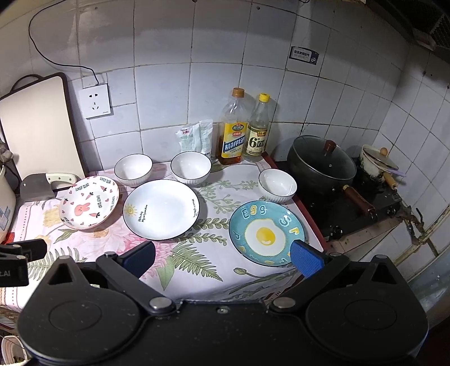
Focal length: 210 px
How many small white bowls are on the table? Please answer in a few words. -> Three small bowls
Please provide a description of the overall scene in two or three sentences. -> The photo shows a kitchen area with tiled walls and a surface covered by a cloth with a leafy pattern. Plates, small bowls and bottles are arranged on the cloth, and dark cookware stands on a stove to the right. Black gripper parts are visible along the lower edge of the view.
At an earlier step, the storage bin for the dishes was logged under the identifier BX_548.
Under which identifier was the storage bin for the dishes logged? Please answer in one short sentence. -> The storage bin was logged under the identifier BX_548.
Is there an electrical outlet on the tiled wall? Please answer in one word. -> Yes
need width of the white plate at (161, 209)
Measure in cm. Use a full sentence. -> The white plate at (161, 209) measures 20.6 cm across.
